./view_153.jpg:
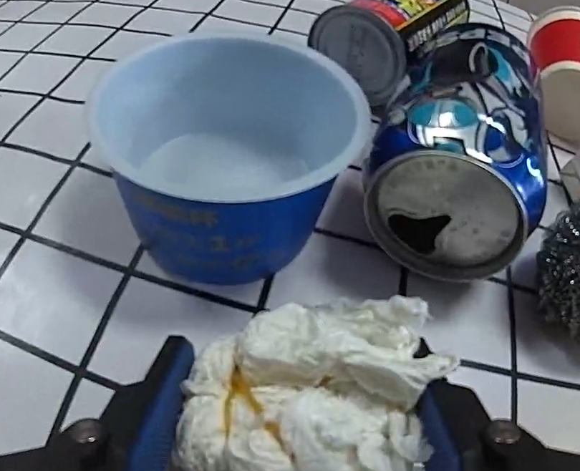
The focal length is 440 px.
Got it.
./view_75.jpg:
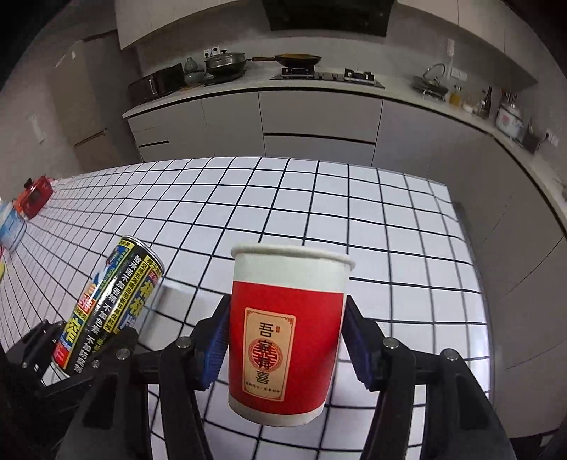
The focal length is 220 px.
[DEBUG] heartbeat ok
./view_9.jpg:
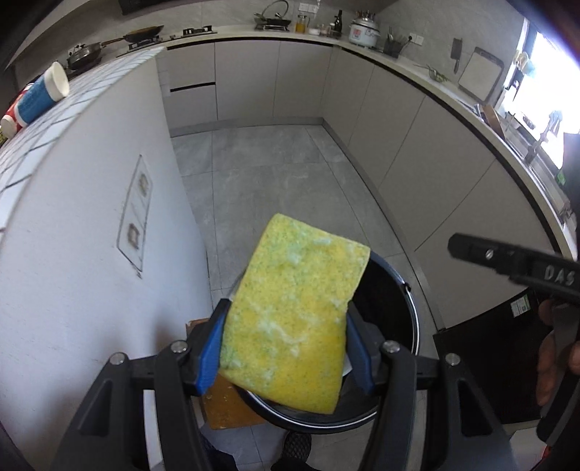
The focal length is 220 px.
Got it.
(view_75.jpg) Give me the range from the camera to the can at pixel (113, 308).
Looks like 11.2 centimeters.
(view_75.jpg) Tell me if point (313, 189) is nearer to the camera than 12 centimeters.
no
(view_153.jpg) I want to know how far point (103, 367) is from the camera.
The camera is 11.8 centimeters from point (103, 367).
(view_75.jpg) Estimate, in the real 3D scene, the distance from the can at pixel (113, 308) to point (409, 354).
The distance is about 17.2 centimeters.
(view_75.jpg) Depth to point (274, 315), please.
7.8 centimeters, roughly.
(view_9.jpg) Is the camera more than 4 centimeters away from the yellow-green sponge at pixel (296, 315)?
yes
